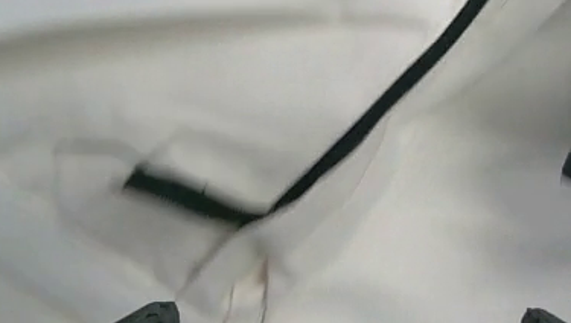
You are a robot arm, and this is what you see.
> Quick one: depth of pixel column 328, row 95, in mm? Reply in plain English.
The z-distance from the camera to pixel column 328, row 95 is 204 mm.
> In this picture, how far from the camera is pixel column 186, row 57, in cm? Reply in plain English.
The z-distance from the camera to pixel column 186, row 57 is 21.2 cm.
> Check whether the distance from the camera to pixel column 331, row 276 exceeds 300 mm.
no
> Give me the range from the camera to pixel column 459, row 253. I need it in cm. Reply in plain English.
Relative to the camera, pixel column 459, row 253 sits at a depth of 27.0 cm.
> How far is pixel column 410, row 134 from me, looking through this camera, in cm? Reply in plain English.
Pixel column 410, row 134 appears at a camera distance of 26.1 cm.
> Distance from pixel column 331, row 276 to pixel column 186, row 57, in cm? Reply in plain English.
A string stretched from pixel column 186, row 57 to pixel column 331, row 276 would measure 10.2 cm.
